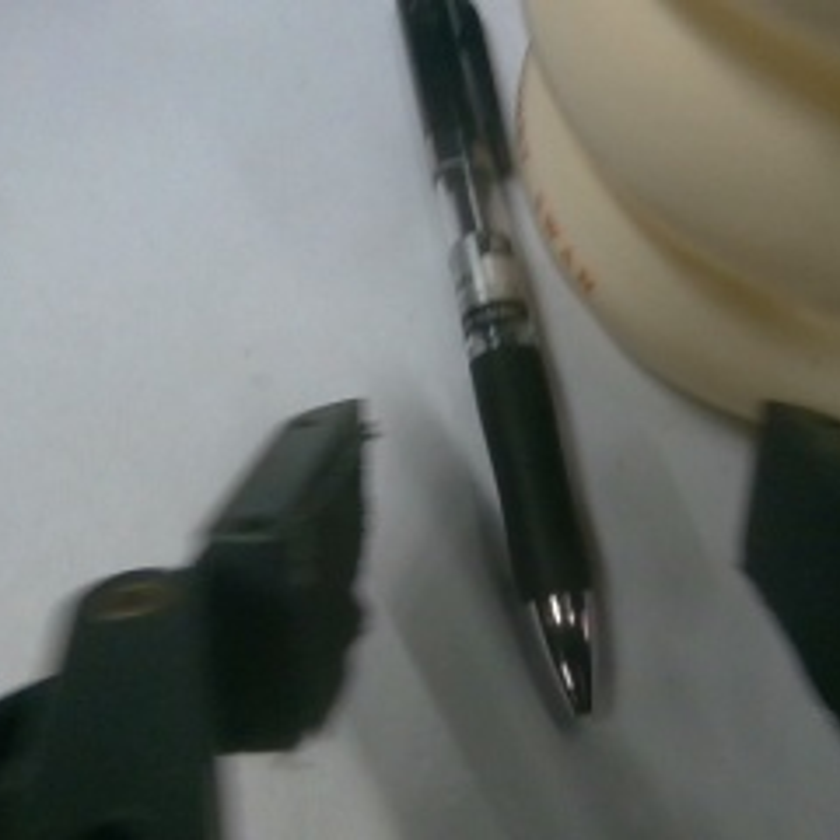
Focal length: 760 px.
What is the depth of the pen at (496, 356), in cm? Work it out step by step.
Physical span ~ 1.1 cm
Edge pixels: (471, 362), (540, 348)
Apparent span = sqrt((540 - 471)**2 + (362 - 348)**2) = 70 px
Distance from the camera = focal length * physical span / apparent span = 760 * 1.1 / 70 = 11.9 cm
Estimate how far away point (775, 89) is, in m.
0.064
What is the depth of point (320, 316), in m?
0.133
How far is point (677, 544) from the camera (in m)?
0.118
